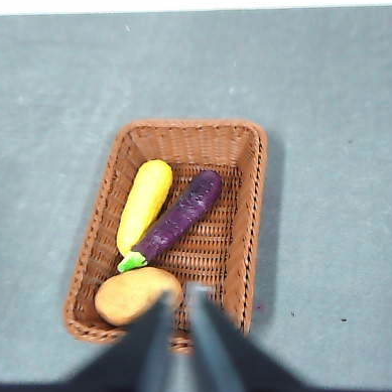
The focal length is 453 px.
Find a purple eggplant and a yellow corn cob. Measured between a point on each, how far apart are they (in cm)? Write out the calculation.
Purple eggplant: pixel (184, 214), depth ≈ 52.1 cm
Yellow corn cob: pixel (144, 204), depth ≈ 53.3 cm
Difference in the image plane ≈ 4.9 cm
Depth difference = 53.3 - 52.1 = 1.2 cm
Straight-line distance = √(difference in the image plane² + depth difference²) = √(4.9² + 1.2²) = 5.0 cm
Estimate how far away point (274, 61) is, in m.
0.699
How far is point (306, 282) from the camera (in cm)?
51.3
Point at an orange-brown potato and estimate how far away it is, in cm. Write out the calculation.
Pixel: (136, 294)
Opposite edges: (96, 308), (178, 280)
Size in pixels = √((178 - 96)² + (308 - 280)²) = 87 px
Physical size ≈ 8.9 cm
Depth = focal length · physical size / size in pixels = 453 · 8.9 / 87 = 46.3 cm
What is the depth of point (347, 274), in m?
0.511
